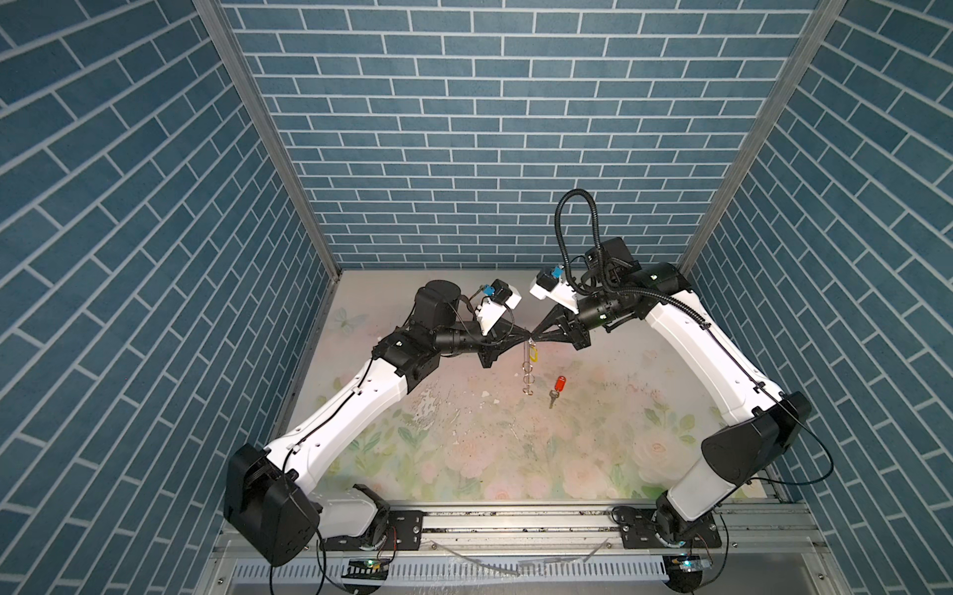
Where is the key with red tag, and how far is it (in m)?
(559, 385), 0.965 m
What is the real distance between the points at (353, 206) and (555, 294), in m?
0.742
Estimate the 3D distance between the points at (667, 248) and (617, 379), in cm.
50.9
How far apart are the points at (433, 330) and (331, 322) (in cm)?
67.0
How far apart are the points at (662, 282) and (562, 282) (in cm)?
15.9
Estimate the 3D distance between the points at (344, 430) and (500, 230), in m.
0.815
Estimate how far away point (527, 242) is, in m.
1.179
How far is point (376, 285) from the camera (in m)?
1.214
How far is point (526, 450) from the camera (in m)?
0.860
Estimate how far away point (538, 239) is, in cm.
116.9
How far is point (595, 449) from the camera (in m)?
0.864
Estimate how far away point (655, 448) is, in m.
0.868
